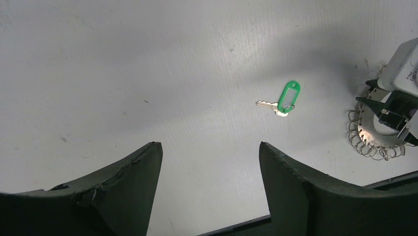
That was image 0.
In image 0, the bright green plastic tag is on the right.
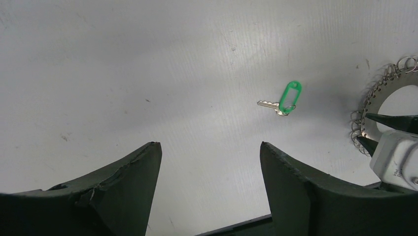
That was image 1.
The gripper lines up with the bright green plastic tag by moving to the right.
